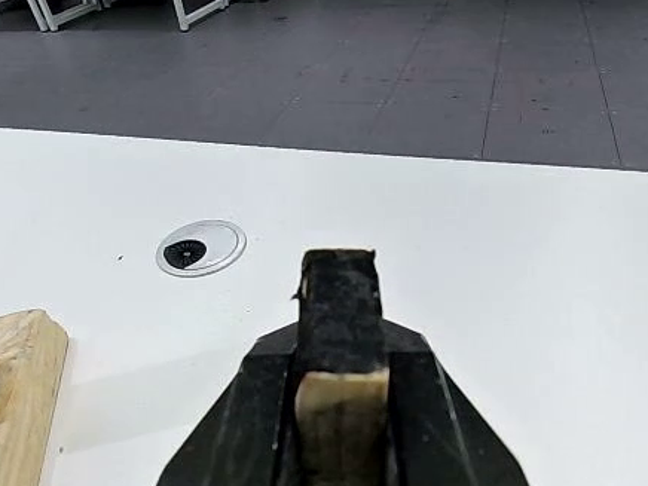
(1) Is the spot at pixel x=257, y=315 less than 50 centimetres from the camera? Reply YES or NO.
Solution: YES.
(2) Depth estimate for the spot at pixel x=17, y=244, please. Answer in centimetres. A rough figure will do. Digits only.
Solution: 31
(3) How far is it from the spot at pixel x=296, y=470 over to the spot at pixel x=257, y=315? Answer in centimetres. A rough figure will do. Digits only.
Solution: 18
